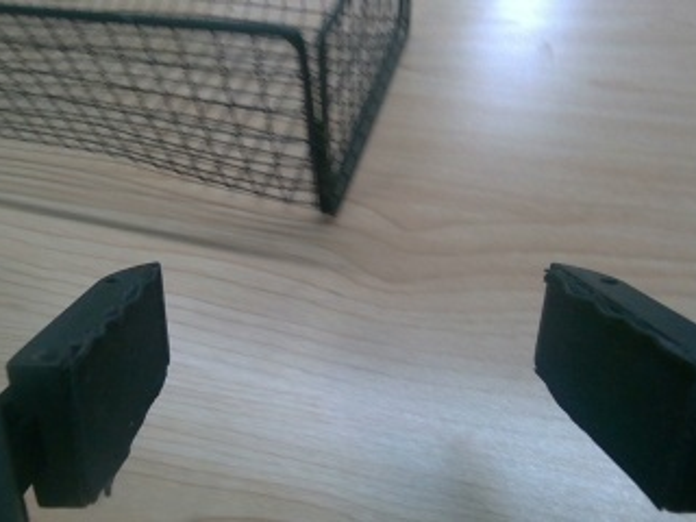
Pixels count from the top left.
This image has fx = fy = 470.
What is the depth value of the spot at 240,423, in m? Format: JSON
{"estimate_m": 0.146}
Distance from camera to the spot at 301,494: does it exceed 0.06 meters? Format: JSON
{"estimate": true}
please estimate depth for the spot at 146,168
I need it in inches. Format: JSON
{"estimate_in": 8.5}
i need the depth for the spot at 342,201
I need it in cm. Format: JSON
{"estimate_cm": 19.9}
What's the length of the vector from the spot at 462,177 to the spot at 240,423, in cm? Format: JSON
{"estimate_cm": 13.3}
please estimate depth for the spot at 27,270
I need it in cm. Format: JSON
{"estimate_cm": 18.3}
